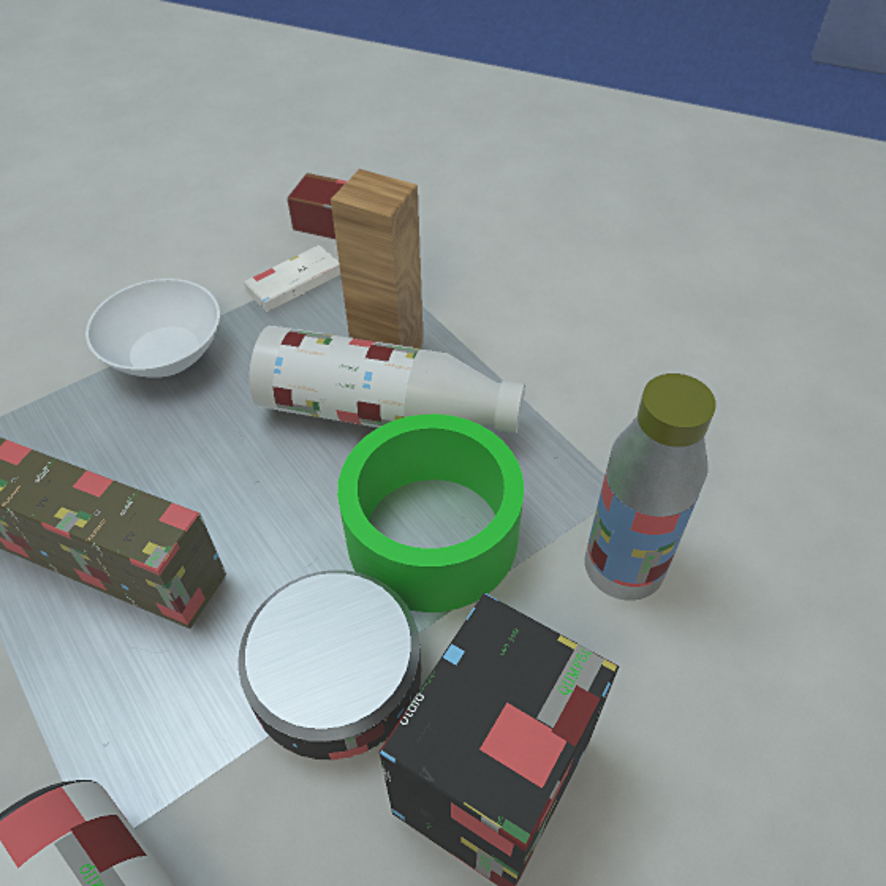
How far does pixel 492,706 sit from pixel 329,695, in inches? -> approx. 4 inches
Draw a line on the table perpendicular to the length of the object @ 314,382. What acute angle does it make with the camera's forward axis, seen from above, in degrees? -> approx. 13 degrees
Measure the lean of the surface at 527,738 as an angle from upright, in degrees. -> approx. 90 degrees
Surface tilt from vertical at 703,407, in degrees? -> approx. 89 degrees
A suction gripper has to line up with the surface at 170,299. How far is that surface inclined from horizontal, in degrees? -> approx. 55 degrees
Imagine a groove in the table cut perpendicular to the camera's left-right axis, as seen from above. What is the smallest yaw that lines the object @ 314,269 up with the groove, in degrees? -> approx. 51 degrees
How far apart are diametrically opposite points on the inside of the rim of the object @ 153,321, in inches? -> approx. 3 inches
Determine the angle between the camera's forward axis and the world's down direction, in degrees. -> approx. 38 degrees
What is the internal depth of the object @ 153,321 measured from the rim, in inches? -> approx. 1 inch
